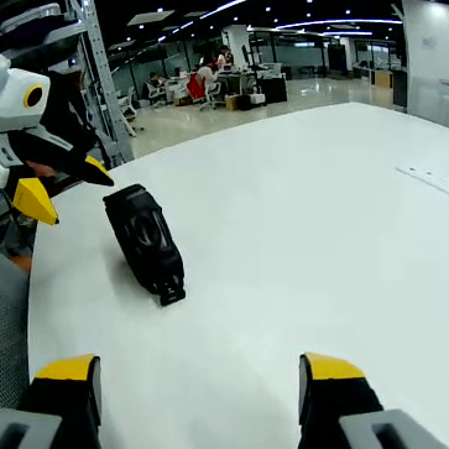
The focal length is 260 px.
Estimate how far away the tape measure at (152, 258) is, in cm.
23.0
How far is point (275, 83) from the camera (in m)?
3.924
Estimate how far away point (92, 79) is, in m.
1.141
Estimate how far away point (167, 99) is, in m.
5.260
